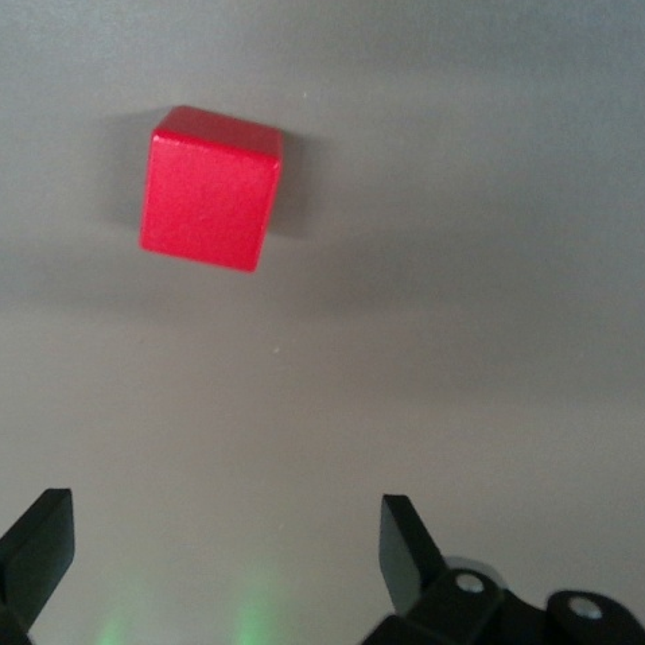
Shift the hand to face the red block: how much over and up or down? (Unit: cm)
=> 0.7 cm left; 12.2 cm up
If the hand keeps moving straight where it points, how far until the fingertips are level with the red block? (Unit: cm)
=> 5.0 cm
